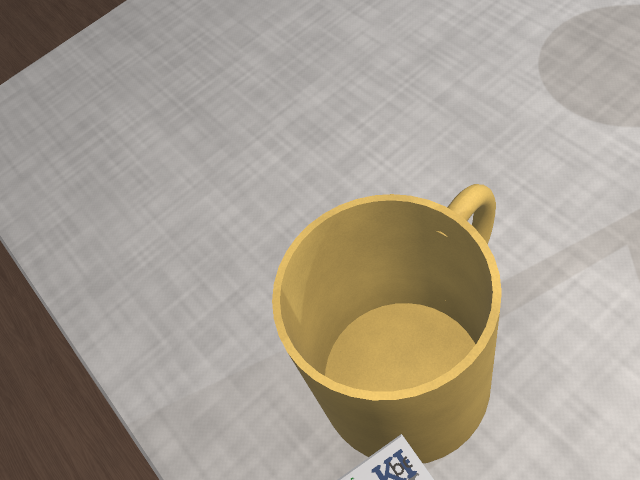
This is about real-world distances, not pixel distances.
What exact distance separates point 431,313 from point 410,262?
4.5cm

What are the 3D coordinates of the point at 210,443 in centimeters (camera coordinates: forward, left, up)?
(31.9, 5.4, -10.1)

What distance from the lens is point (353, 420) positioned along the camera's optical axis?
0.247 metres

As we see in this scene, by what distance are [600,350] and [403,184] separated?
0.139 meters

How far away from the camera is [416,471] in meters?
0.206

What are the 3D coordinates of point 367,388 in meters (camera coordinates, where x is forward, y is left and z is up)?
(0.314, -0.023, -0.072)

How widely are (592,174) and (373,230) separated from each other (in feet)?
0.515

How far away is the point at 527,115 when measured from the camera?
387mm

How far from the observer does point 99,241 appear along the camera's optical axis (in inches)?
15.68

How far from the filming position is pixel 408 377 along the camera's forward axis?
12.34 inches

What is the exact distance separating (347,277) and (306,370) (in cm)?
8.1

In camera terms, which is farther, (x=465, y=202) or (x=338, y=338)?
(x=338, y=338)

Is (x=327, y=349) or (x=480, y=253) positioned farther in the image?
(x=327, y=349)

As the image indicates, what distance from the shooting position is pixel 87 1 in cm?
211.8

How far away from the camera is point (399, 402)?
21.6 cm

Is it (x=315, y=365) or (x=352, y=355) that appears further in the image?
(x=352, y=355)

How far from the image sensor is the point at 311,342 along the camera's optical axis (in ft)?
0.962

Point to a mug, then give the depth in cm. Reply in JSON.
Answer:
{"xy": [395, 318], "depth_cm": 33.1}
